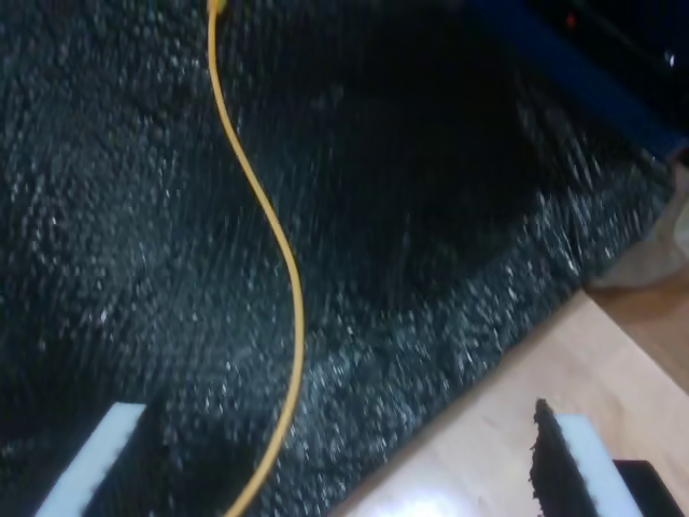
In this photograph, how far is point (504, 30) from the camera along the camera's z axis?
0.62 m

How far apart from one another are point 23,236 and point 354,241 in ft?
0.78

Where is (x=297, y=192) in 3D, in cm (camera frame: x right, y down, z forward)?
(-4.1, -4.8, 49.1)

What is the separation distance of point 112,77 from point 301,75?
15.6 cm

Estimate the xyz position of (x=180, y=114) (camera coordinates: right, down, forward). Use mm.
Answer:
(-138, -113, 527)

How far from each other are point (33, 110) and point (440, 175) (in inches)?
12.90

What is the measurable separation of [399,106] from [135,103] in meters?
0.21

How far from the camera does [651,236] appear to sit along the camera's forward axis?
492 mm

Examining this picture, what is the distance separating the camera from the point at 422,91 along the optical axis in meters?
0.54

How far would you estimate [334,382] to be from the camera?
419 mm

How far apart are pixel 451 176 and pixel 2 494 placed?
0.36 meters

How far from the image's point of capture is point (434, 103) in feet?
1.74

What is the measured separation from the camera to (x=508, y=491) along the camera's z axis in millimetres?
444

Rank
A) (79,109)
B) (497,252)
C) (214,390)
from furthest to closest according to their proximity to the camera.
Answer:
1. (79,109)
2. (497,252)
3. (214,390)

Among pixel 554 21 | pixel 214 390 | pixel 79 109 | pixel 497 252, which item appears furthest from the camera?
pixel 554 21

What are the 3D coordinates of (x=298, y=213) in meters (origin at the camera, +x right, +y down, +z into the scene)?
(-0.040, -0.031, 0.482)

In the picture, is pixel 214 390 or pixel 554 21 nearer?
pixel 214 390

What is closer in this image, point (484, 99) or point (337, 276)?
point (337, 276)

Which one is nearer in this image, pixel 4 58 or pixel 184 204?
pixel 184 204

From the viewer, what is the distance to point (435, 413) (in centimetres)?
41.6

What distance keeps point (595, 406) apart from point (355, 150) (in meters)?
0.26

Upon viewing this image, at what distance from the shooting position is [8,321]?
0.44 meters

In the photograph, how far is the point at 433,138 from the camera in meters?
0.51
